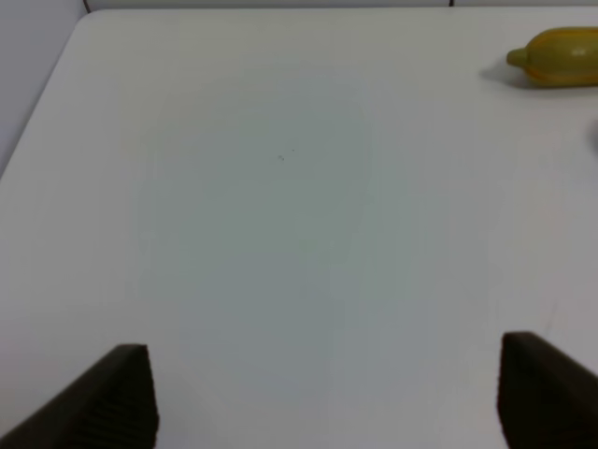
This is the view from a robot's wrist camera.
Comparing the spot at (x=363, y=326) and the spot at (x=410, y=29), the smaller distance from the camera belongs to the spot at (x=363, y=326).
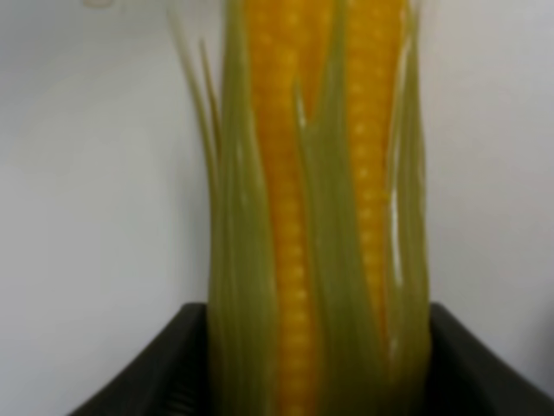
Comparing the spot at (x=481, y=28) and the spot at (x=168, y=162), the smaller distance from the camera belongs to the spot at (x=481, y=28).
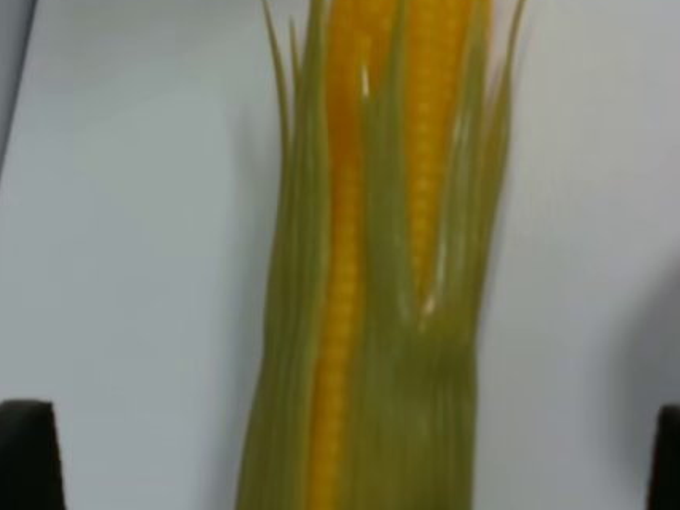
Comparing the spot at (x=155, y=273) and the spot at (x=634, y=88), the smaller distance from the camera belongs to the spot at (x=634, y=88).
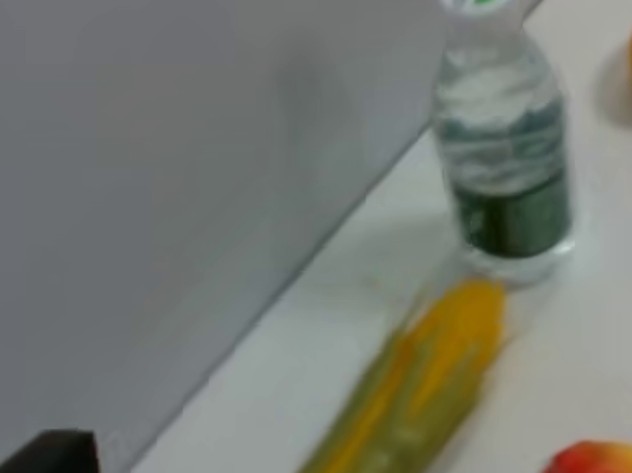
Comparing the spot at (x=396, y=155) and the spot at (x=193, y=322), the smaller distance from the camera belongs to the spot at (x=193, y=322).
